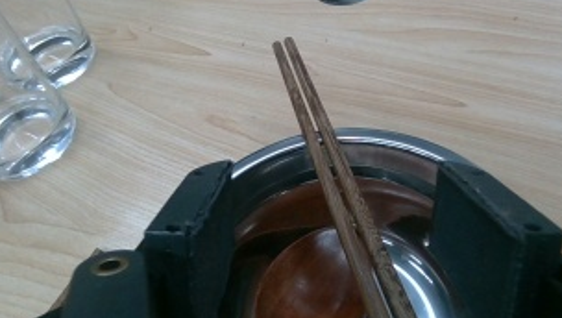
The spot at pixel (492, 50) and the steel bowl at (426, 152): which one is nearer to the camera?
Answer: Of the spot at pixel (492, 50) and the steel bowl at (426, 152), the shallower in depth is the steel bowl at (426, 152).
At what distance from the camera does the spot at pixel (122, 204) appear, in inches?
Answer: Looking through the camera, the spot at pixel (122, 204) is about 8.9 in away.
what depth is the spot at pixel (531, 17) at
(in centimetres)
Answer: Seen from the camera, the spot at pixel (531, 17) lies at a depth of 25.8 cm.
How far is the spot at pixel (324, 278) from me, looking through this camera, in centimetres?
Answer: Relative to the camera, the spot at pixel (324, 278) sits at a depth of 15.6 cm.
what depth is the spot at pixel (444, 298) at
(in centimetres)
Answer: In this image, the depth of the spot at pixel (444, 298) is roughly 14.7 cm.
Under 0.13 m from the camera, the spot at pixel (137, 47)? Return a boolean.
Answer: false
